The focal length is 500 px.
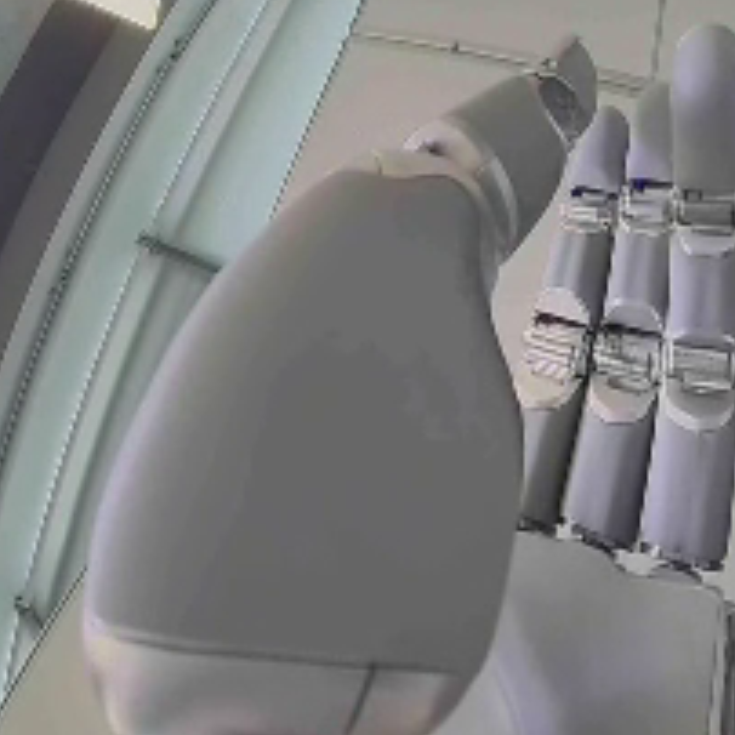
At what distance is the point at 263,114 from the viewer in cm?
185.7

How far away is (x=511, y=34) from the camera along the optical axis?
1146mm

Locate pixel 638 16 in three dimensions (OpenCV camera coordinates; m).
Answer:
(0.695, -0.723, 1.013)

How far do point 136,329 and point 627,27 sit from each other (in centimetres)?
194.9

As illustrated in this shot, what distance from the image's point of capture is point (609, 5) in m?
1.049

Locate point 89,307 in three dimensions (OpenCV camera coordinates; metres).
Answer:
(-1.111, -0.148, 1.843)

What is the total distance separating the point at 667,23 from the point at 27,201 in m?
2.285

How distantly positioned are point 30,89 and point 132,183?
1.715 feet

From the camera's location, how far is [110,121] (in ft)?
5.379

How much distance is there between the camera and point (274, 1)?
1.949 metres

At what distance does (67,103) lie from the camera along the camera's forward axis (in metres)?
1.736

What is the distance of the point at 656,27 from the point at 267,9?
1655mm

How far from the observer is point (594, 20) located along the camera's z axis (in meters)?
1.061

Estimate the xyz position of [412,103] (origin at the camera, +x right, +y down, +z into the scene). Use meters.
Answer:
(0.109, -0.556, 1.225)

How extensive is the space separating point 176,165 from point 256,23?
61.4 centimetres

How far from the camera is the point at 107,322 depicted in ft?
6.326

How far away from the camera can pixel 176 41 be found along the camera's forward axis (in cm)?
174.4

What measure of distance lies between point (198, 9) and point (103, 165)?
24.65 inches
